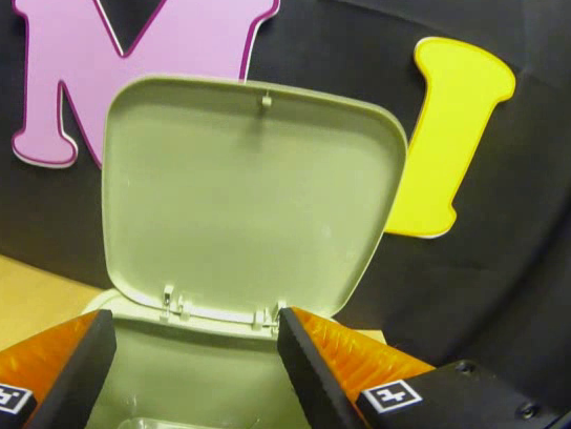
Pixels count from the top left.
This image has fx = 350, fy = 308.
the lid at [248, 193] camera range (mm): 208
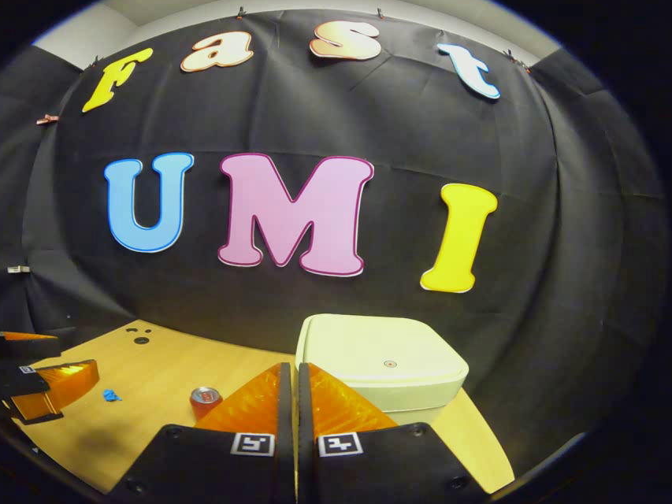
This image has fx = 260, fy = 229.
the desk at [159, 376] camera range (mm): 459
